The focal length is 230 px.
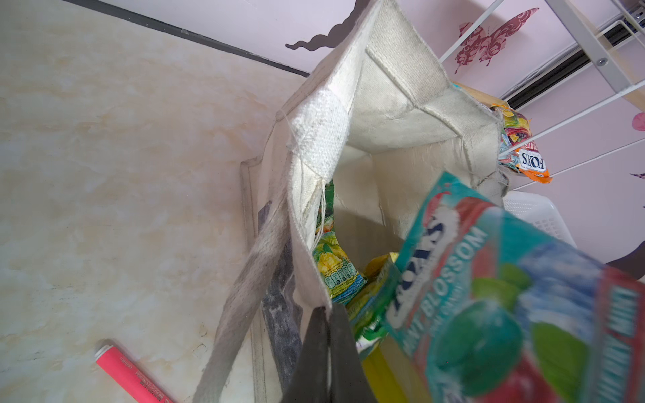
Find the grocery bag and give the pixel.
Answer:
[384, 105]

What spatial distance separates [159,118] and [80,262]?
201 millimetres

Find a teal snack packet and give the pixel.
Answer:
[489, 296]

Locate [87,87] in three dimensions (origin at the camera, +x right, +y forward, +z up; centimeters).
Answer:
(-33.4, 31.5, 13.6)

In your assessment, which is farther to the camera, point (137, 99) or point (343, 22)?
point (343, 22)

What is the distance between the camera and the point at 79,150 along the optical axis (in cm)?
28.5

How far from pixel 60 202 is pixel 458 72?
33.63 inches

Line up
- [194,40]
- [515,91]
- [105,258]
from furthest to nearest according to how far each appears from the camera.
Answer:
1. [515,91]
2. [194,40]
3. [105,258]

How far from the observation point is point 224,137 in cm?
37.7

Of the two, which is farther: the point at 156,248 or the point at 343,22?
the point at 343,22

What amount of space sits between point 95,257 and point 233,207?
6.13 inches

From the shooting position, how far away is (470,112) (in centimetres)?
18.3

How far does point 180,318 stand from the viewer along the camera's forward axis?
26.6 cm

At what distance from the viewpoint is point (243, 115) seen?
0.41m

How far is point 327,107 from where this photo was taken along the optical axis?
115 mm

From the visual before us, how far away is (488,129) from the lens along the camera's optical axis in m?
0.20

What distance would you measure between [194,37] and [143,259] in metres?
0.39

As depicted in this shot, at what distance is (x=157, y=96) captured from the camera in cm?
35.3

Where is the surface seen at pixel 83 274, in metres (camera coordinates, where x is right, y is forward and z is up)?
(-0.264, 0.246, -0.084)
